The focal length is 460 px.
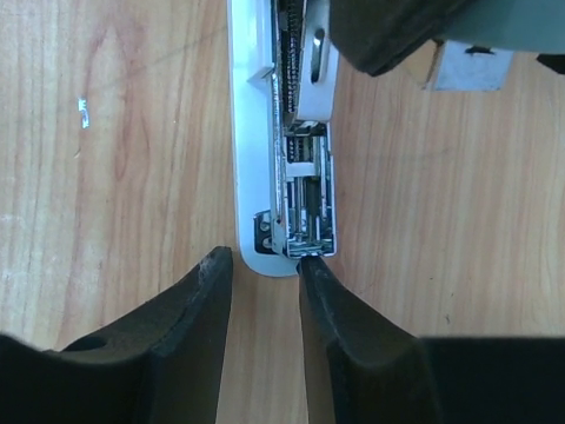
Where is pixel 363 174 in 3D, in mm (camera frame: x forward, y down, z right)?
(165, -13, 29)

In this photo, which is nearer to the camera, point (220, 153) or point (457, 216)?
point (220, 153)

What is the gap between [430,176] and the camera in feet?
0.564

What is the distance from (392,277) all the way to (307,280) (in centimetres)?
6.7

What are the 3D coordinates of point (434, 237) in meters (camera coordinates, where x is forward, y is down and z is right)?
(0.175, 0.010, 0.058)

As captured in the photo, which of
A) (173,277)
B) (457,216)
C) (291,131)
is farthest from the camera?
(457,216)

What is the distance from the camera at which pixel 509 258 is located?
183 mm

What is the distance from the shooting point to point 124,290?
0.149m

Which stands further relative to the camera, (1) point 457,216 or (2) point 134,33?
(1) point 457,216

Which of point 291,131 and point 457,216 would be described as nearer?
point 291,131

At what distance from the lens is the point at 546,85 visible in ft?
0.595

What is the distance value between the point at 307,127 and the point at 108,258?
76 mm

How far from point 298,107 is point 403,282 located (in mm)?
85

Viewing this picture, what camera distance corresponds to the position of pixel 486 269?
0.181 m

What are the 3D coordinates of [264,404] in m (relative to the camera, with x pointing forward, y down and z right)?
(0.163, 0.068, -0.006)

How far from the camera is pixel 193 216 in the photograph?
15.2 centimetres

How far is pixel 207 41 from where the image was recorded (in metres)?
0.149

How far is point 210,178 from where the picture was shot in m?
0.152

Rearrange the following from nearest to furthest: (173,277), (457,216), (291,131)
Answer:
(291,131), (173,277), (457,216)

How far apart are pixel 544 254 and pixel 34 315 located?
0.626 ft

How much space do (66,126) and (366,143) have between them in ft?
0.329

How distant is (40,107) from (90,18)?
0.032 meters

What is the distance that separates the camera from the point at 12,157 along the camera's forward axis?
0.451 feet
